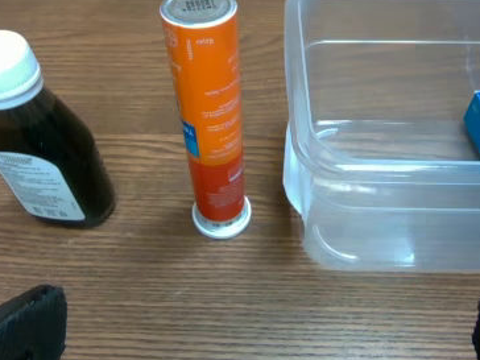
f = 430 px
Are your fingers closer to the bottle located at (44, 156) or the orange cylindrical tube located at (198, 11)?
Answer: The orange cylindrical tube
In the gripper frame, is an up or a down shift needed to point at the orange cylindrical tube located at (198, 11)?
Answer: Up
